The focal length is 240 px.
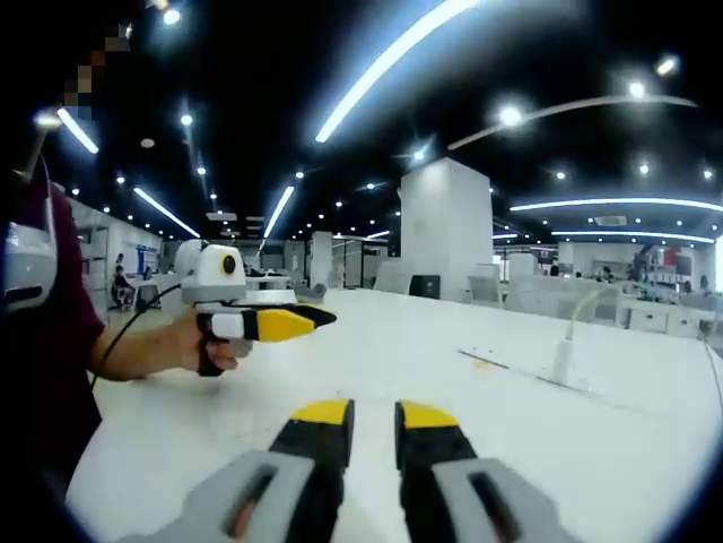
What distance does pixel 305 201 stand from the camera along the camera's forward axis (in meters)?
4.728

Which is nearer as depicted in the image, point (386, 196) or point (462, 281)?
point (462, 281)

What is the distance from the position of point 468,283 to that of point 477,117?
7.164 feet

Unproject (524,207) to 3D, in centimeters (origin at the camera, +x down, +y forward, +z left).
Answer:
(-167.2, 398.5, -318.8)

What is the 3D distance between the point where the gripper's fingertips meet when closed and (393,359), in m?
0.273

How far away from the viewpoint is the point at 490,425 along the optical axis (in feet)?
0.619

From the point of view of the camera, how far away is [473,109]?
1.953 meters

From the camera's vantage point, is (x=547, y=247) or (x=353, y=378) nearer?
(x=353, y=378)

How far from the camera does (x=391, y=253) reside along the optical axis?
4742 millimetres

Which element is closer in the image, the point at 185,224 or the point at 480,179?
the point at 480,179

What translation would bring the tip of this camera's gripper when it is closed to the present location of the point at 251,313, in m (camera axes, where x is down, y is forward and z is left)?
(-0.034, 0.049, 0.109)

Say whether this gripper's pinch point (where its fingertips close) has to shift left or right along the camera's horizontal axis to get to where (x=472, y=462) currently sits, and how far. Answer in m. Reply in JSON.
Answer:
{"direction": "right", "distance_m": 0.022}

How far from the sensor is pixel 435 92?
1789 mm

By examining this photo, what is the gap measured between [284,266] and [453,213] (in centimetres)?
396.5

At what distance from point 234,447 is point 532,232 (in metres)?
6.127

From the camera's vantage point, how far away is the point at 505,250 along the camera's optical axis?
16.048 ft

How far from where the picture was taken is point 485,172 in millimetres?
3268

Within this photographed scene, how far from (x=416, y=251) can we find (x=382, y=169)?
1.526m

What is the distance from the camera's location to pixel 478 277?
2.406 metres

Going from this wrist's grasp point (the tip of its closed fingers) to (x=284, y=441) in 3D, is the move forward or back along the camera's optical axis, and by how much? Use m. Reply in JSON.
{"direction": "back", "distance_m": 0.054}

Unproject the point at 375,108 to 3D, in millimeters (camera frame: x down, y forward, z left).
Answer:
(-2030, 2122, -54)

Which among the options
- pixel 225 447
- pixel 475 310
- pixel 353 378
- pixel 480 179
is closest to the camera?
pixel 225 447

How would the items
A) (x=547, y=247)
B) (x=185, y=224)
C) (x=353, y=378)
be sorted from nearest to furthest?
1. (x=353, y=378)
2. (x=185, y=224)
3. (x=547, y=247)

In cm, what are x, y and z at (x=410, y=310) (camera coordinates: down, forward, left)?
(8.2, 86.8, -14.7)

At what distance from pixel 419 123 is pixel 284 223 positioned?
12.845ft

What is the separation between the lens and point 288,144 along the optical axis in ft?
8.779

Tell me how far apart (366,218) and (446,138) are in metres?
2.730
